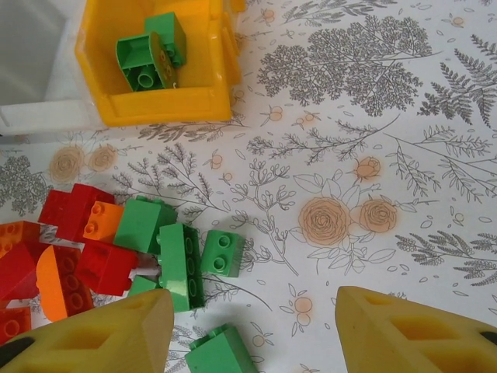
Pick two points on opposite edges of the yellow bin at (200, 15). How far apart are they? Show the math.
True size ~ 12.9 cm
Opposite edges: (79, 63), (238, 63)
Size in pixels = 238 - 79 = 159 px
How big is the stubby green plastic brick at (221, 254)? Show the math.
True size ~ 3.1 cm
Opposite edges: (218, 274), (226, 231)
Size in pixels = sqrt((226 - 218)**2 + (274 - 231)**2) = 44 px
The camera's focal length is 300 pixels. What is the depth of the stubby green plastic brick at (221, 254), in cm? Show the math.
Distance = focal length * true size / size in pixels = 300 * 3.1 / 44 = 21.1 cm
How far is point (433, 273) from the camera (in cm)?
21.4
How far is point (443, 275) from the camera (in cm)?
21.2
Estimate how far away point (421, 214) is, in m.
0.227
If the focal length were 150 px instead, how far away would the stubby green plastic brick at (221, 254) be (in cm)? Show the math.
Distance = focal length * true size / size in pixels = 150 * 3.1 / 44 = 10.6 cm
